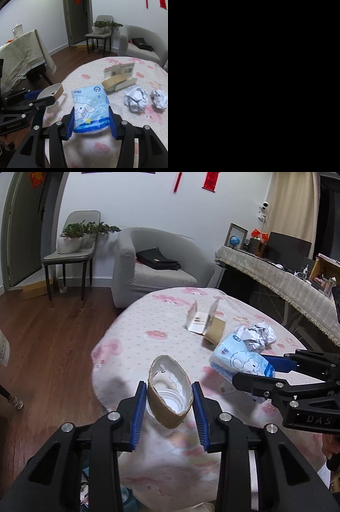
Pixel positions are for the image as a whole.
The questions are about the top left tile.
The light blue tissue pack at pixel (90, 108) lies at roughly 10.6 cm from the camera.
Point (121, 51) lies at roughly 84.5 cm from the camera.
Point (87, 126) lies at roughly 9.2 cm from the camera.
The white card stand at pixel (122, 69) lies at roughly 17.7 cm from the camera.
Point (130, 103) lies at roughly 12.4 cm from the camera.
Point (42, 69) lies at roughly 122.4 cm from the camera.
